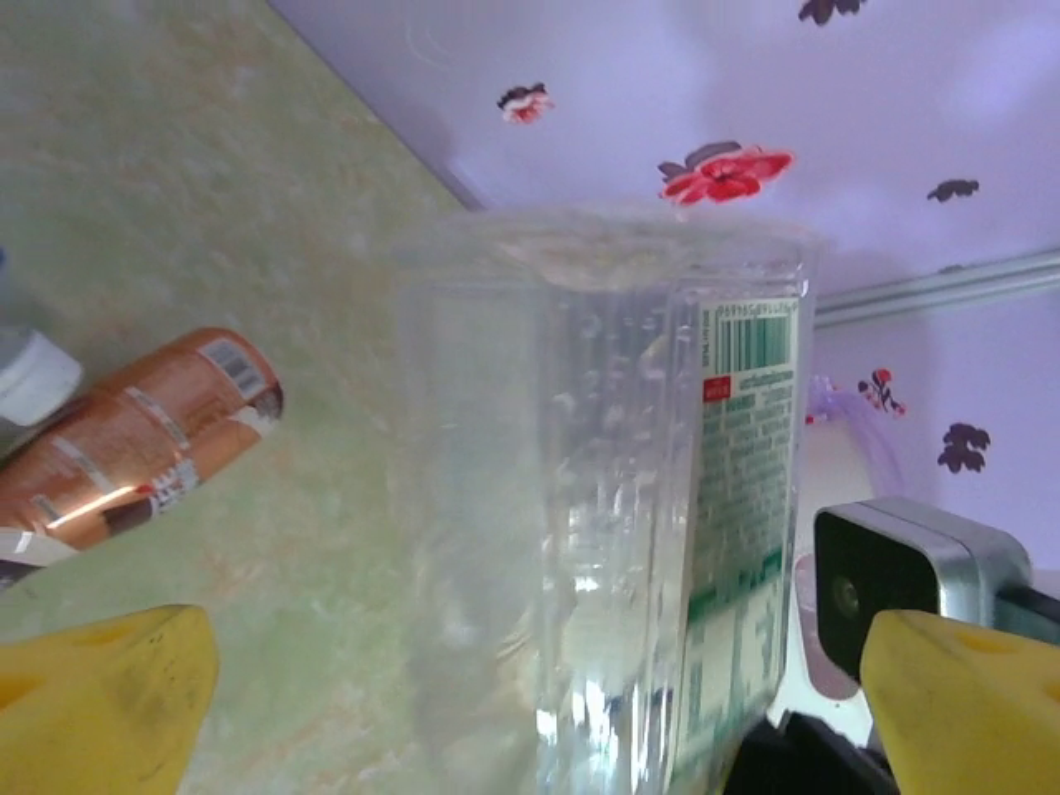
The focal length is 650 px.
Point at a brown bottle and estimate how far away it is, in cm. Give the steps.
Pixel: (163, 423)
Endpoints: (93, 389), (176, 502)
Size in pixels = √((176 - 93)² + (502 - 389)²) = 140 px
True size ≈ 5.4 cm
Depth = focal length × true size / size in pixels = 650 × 5.4 / 140 = 25.1 cm
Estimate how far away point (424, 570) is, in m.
0.472
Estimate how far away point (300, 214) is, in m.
0.417
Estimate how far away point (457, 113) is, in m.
0.534
